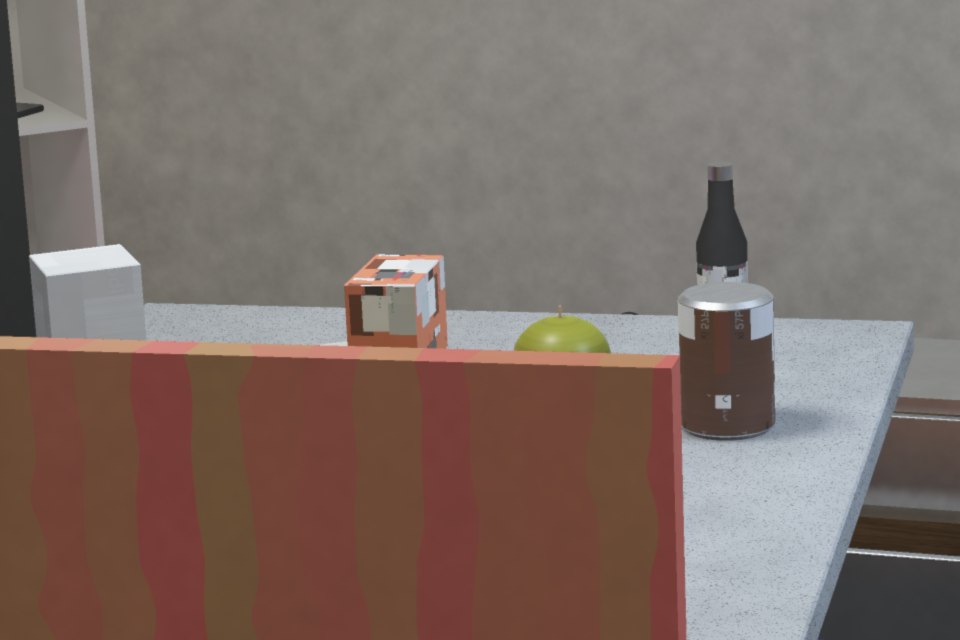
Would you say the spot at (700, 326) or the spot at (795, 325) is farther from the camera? The spot at (795, 325)
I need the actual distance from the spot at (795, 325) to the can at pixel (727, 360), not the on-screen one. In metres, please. 0.35 m
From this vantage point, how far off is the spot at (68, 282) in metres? 1.86 m
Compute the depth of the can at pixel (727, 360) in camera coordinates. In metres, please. 2.02 m
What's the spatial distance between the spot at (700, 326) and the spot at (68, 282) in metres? 0.49 m
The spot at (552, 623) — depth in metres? 1.17 m
